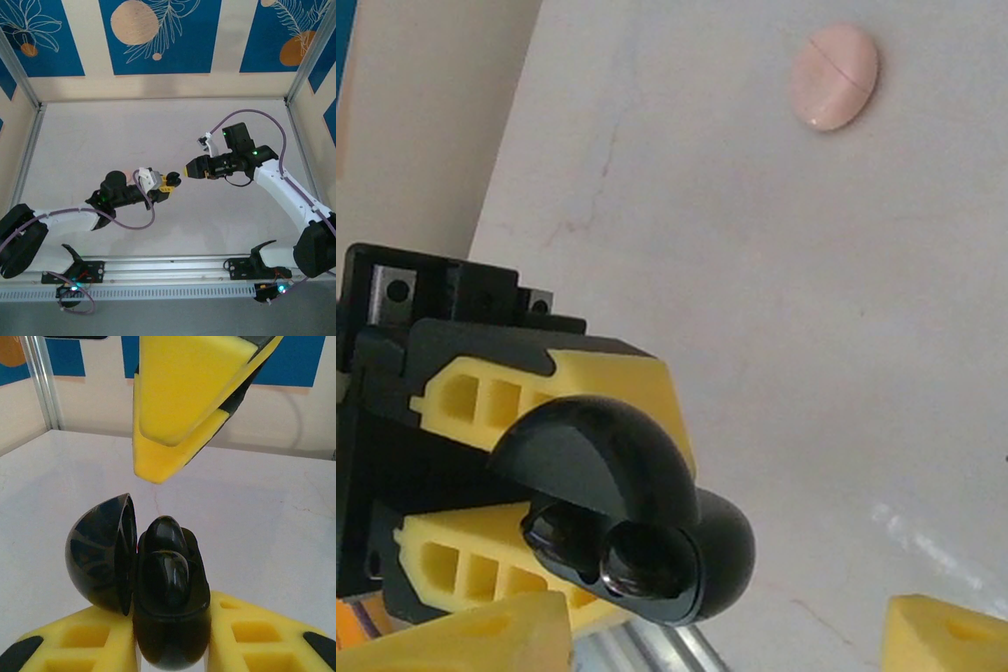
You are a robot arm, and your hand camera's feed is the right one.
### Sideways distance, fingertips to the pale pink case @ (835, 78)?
right: 5.2 centimetres

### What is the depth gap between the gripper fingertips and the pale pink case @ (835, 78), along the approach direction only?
roughly 28.6 centimetres

